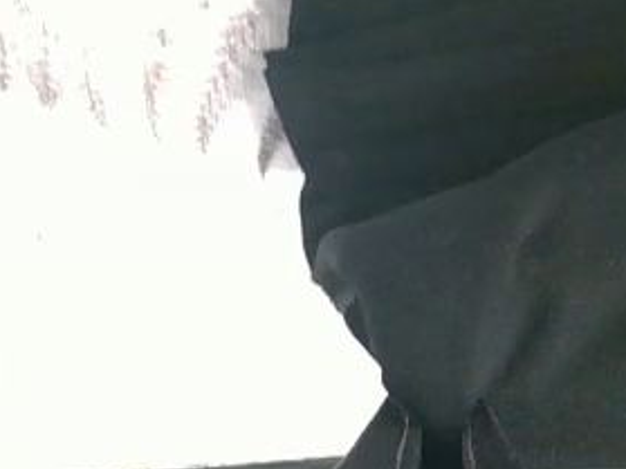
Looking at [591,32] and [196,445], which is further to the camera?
[196,445]

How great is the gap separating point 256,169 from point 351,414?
121 mm

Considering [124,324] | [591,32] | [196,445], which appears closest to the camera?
[591,32]

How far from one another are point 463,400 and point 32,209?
0.519 feet

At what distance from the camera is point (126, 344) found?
292 millimetres

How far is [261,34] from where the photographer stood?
237 millimetres

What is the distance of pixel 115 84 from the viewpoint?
0.777 ft

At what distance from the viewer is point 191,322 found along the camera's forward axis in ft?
0.957

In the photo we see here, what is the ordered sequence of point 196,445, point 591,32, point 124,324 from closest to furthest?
1. point 591,32
2. point 124,324
3. point 196,445

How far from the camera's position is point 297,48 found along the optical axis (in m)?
0.233

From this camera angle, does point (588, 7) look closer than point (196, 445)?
Yes

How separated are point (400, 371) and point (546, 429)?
0.103 feet

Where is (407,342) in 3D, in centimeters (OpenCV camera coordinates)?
(1.5, 1.7, 13.7)

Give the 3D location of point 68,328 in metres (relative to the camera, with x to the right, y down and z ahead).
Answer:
(-0.074, 0.030, 0.283)

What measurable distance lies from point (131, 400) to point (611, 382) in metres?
0.198

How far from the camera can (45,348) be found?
28.5cm

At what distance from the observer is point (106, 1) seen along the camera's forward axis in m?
0.224

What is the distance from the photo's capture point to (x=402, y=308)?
5.44 inches

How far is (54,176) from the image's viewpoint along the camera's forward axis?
0.819 ft

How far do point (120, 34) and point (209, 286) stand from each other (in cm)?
8.6

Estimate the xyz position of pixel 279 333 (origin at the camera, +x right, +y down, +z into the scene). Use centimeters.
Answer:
(-1.1, 3.4, 30.3)
